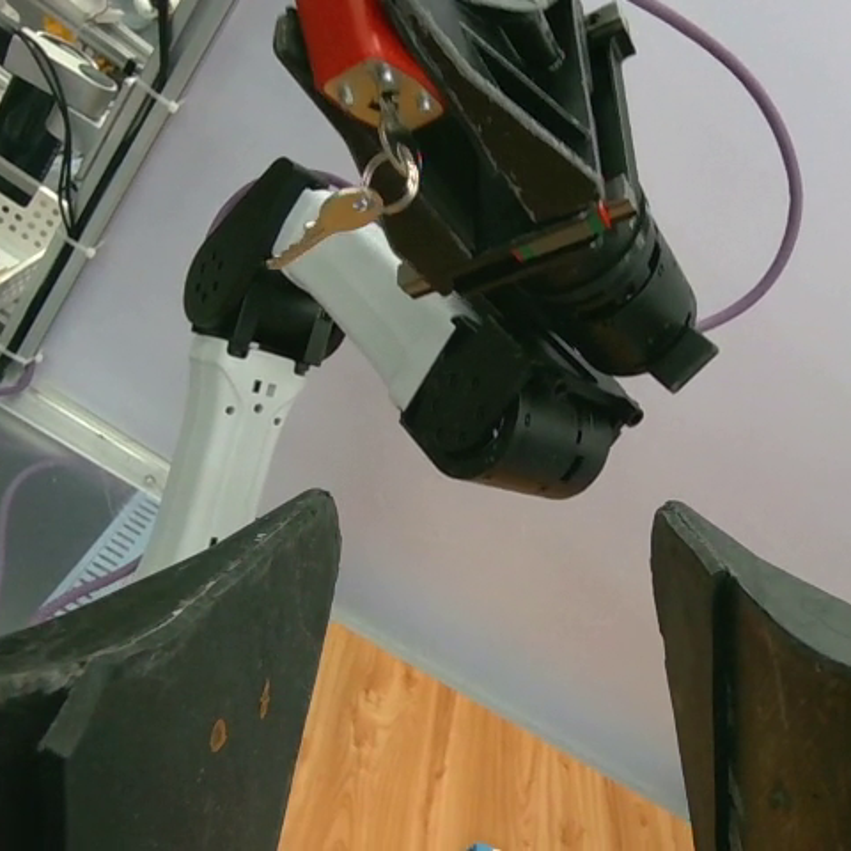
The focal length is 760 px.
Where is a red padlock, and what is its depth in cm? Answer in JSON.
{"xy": [366, 70], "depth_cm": 15.7}
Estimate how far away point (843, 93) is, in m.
0.627
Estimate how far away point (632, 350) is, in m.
0.306
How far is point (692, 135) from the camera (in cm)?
64.3
